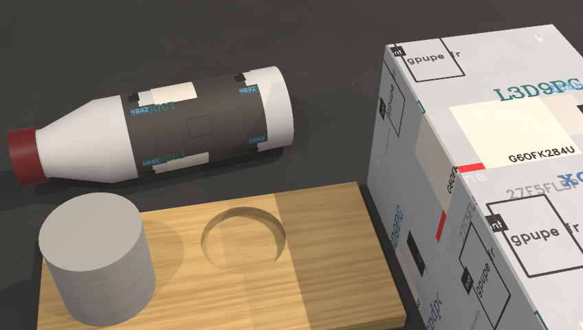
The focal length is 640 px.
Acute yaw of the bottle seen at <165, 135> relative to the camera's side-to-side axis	18°
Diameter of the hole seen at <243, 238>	42 millimetres
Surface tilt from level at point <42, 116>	0°
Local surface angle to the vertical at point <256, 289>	90°
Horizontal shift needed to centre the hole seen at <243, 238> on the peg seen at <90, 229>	67 millimetres
